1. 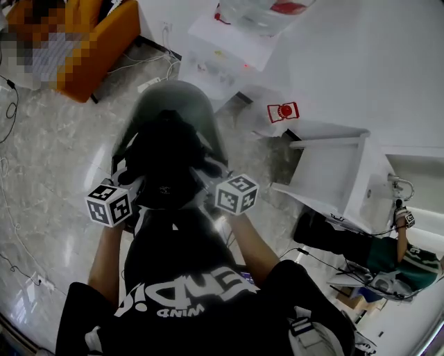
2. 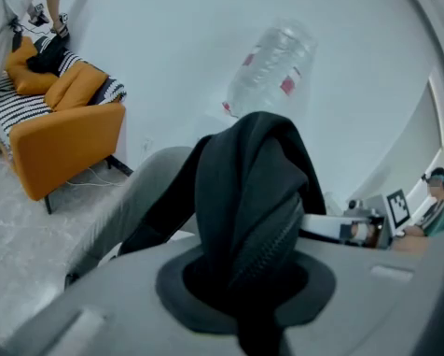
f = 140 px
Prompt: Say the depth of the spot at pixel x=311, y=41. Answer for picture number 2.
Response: 37.3 cm

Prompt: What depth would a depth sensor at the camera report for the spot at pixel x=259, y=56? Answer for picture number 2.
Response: 42.3 cm

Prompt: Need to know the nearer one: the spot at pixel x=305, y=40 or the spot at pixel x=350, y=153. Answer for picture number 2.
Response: The spot at pixel x=305, y=40

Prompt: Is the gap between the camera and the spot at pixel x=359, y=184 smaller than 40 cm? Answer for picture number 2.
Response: No

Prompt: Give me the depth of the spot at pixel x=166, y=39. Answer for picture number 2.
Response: 55.5 cm

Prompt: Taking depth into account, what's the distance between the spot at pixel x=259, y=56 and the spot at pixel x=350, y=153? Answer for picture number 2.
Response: 93.8 cm

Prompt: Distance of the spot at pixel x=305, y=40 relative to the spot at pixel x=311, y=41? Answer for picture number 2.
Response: 4.7 cm

